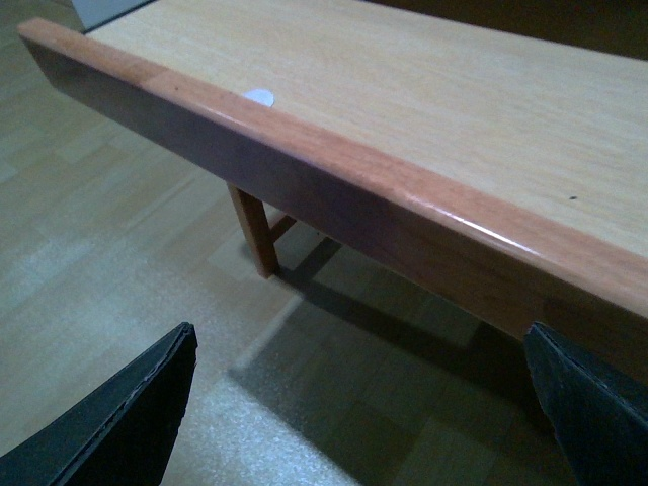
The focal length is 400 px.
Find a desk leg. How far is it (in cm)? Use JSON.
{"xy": [250, 212], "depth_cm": 82.7}
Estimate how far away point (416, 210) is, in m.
0.131
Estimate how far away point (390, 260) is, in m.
0.159
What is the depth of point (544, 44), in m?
0.240
